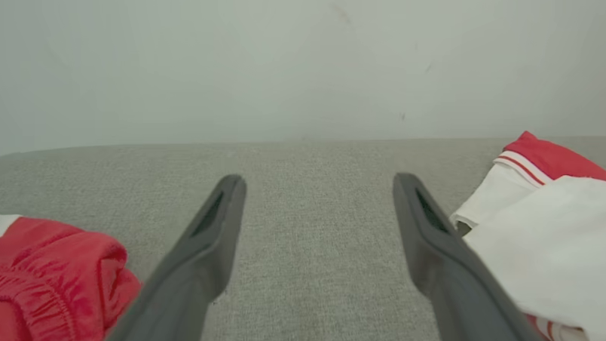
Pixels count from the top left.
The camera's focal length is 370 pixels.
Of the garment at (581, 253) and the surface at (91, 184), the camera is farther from the surface at (91, 184).
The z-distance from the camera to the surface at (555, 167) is 300 millimetres.
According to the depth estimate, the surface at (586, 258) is 202 millimetres from the camera.
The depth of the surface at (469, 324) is 65 millimetres.
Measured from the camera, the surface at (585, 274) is 195 millimetres away.
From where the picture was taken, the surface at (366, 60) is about 582 millimetres away.
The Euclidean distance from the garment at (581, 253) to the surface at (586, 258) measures 3 millimetres.
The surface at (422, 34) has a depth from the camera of 567 millimetres.
